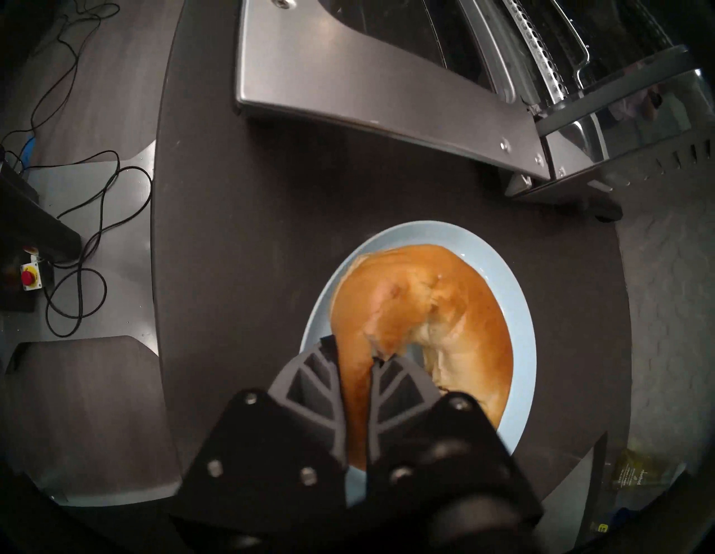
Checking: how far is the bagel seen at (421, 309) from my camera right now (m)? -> 0.104 metres or so.
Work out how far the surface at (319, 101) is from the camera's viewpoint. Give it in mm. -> It's about 83 millimetres away.
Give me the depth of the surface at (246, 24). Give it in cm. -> It's roughly 7.5 centimetres from the lens.
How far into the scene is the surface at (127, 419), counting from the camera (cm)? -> It's about 69.3 centimetres away.
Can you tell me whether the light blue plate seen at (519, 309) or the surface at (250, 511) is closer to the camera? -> I'd say the surface at (250, 511).
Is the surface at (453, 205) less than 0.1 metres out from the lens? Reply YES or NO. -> NO
